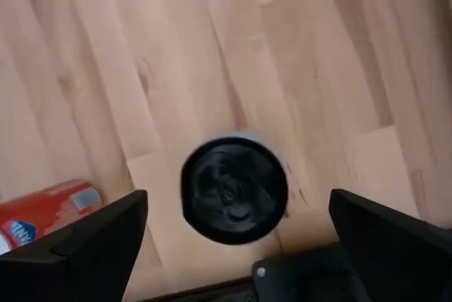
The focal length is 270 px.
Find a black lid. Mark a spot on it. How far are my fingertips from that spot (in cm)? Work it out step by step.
Where the fingertips would meet: at (243, 198), depth ≈ 10.9 cm
Black lid: at (233, 183), depth ≈ 13.0 cm
Forward = object depth − fingertip depth = 13.0 − 10.9 = 2.1 cm
Right of the fingertips ≈ -0.2 cm
Down from the fingertips ≈ -0.3 cm
Total distance = √(forward² + right² + down²) = √(2.1² + (-0.2)² + (-0.3)²) = 2.1 cm
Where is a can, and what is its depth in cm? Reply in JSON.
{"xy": [33, 215], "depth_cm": 21.8}
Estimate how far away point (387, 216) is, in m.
0.079
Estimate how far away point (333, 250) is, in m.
0.262
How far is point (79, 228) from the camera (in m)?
0.070
